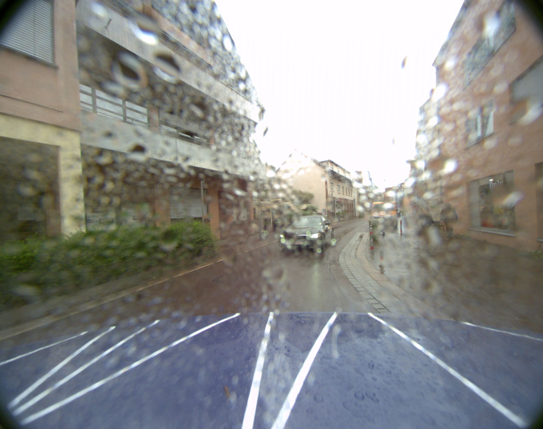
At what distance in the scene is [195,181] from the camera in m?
9.94

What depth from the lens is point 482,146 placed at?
7.85m

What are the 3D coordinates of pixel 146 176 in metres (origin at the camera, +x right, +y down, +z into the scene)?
(-5.36, -1.69, 8.08)

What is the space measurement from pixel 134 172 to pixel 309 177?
23304mm

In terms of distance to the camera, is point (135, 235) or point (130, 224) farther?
point (130, 224)

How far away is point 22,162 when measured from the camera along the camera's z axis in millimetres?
4818

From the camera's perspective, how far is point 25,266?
310 centimetres

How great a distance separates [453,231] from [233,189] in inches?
476

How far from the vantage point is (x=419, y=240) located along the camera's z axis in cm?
976

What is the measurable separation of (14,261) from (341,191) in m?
32.8

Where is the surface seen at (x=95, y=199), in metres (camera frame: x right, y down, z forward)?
(-6.30, -0.59, 6.79)

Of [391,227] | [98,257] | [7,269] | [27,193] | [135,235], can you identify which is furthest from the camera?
[391,227]

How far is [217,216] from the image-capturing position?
11.0 meters

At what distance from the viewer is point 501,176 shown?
7020mm

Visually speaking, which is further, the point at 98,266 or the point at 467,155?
the point at 467,155

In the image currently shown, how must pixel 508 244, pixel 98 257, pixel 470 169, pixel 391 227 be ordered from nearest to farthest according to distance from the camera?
pixel 98 257, pixel 508 244, pixel 470 169, pixel 391 227

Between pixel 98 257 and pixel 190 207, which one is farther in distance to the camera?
pixel 190 207

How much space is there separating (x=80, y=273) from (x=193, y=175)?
6.77 metres

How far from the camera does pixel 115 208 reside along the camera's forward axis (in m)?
7.08

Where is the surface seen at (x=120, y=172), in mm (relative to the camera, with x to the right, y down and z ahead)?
(-5850, -1697, 7344)

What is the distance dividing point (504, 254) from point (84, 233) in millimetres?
12380

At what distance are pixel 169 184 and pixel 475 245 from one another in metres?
14.3

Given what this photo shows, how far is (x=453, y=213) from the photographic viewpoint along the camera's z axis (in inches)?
369
